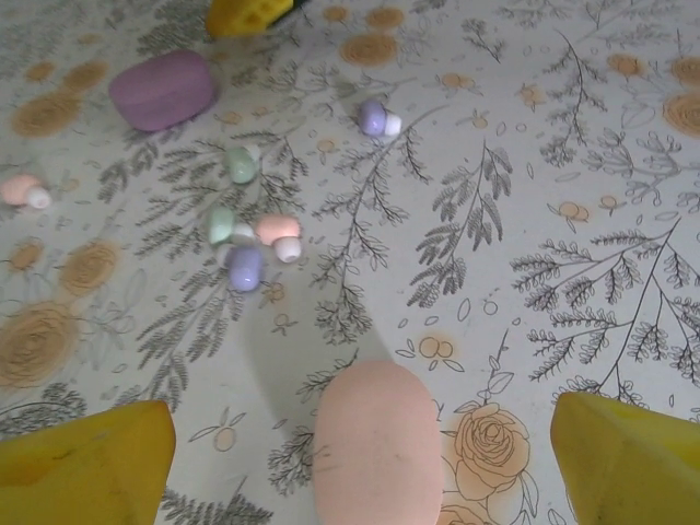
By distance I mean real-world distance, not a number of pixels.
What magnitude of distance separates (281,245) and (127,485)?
0.427ft

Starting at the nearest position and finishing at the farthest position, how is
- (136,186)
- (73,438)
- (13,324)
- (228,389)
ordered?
1. (73,438)
2. (228,389)
3. (13,324)
4. (136,186)

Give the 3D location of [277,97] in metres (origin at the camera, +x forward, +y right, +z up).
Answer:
(0.271, -0.049, 0.106)

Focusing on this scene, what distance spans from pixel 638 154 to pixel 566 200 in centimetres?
5.3

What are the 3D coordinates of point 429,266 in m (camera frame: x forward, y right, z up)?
(0.196, 0.035, -0.001)

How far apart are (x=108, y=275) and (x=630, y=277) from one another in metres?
0.242

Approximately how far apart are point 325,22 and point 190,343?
25.6 cm

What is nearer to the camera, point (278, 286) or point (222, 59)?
point (278, 286)

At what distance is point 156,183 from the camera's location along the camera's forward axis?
238mm

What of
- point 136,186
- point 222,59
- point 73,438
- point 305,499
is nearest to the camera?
point 73,438

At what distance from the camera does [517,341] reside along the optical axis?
17.3cm

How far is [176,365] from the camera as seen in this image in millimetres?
179

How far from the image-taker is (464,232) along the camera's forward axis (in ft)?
0.670

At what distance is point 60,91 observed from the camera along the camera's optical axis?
0.294 metres

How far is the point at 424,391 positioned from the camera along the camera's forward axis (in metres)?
0.143

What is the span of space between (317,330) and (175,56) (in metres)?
0.195

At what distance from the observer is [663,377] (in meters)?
0.161

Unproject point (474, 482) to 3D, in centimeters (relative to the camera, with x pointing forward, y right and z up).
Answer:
(14.8, 4.2, -7.7)

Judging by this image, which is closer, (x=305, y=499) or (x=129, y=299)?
(x=305, y=499)

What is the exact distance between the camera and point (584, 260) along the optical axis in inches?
7.51

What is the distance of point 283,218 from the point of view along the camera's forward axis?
20.1 cm

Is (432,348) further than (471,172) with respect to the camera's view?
No

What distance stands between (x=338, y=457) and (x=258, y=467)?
42 mm
